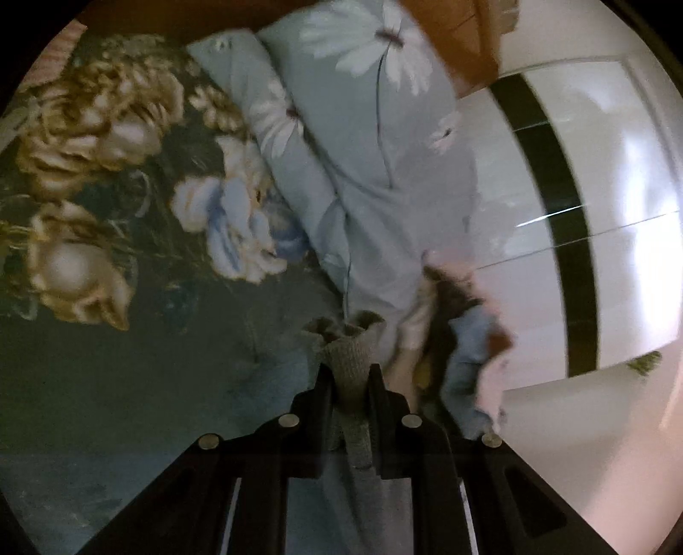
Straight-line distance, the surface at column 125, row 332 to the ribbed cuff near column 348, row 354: 6.9in.
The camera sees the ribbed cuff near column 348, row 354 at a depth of 4.3in.
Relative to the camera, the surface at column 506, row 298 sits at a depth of 58.7in.
